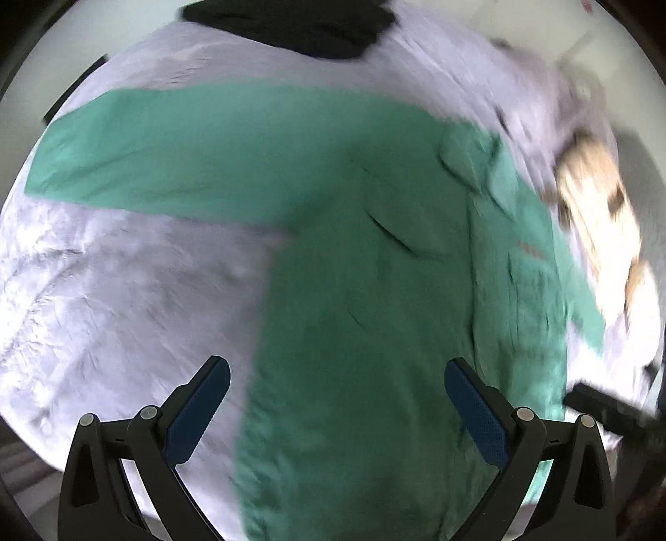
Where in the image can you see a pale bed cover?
(104,283)

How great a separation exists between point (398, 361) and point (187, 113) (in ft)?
1.146

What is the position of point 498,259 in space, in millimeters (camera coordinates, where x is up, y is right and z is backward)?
(30, 214, -287)

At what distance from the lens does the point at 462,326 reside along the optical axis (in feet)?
0.816

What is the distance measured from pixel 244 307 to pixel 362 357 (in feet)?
0.344

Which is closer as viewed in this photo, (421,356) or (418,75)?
(421,356)

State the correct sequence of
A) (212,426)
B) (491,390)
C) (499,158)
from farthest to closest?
(499,158)
(212,426)
(491,390)

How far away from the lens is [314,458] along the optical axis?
17.6cm

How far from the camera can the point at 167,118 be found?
200 millimetres

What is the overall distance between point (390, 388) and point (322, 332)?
79mm

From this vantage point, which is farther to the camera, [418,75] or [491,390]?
[418,75]

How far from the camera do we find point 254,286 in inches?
7.78

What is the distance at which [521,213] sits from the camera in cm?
33.6

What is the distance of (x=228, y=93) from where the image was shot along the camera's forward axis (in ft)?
0.757

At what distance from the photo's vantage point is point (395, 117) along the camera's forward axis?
11.55 inches

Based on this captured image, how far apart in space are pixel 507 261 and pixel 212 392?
35.9cm

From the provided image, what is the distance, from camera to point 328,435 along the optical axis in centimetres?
18.4

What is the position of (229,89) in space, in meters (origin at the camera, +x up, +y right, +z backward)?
(0.243, -0.133, -0.232)
